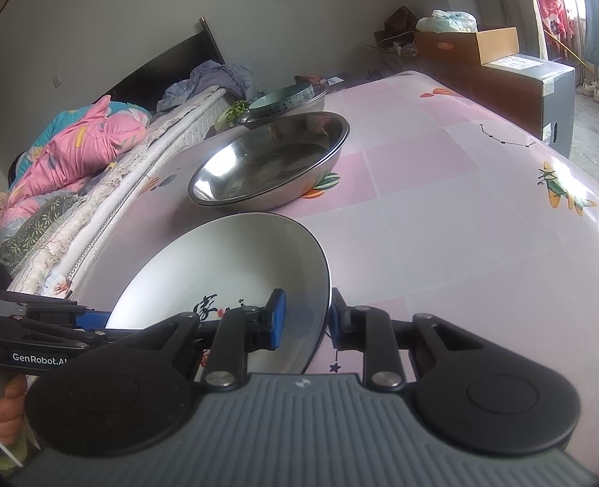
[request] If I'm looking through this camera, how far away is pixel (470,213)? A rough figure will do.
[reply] 18 cm
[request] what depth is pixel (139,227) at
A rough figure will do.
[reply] 39 cm
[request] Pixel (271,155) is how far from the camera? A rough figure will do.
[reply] 37 cm
